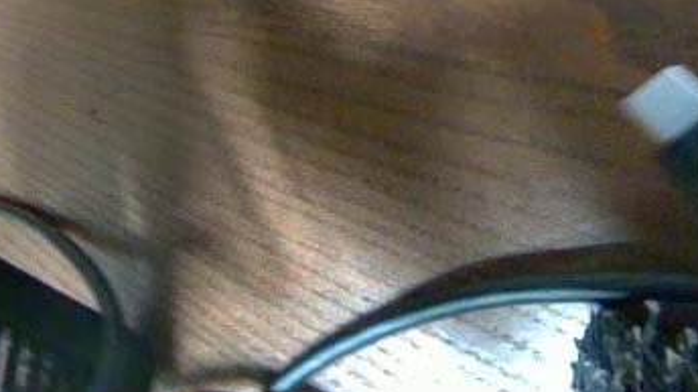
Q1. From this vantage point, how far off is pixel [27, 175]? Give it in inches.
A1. around 7 inches

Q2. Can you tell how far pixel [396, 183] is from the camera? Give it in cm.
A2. around 12 centimetres

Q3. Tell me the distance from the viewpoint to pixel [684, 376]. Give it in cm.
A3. around 9 centimetres

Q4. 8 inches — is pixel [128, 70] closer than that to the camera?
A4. yep

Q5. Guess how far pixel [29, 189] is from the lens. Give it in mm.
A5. around 178 millimetres

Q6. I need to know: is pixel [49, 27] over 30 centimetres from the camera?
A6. nope

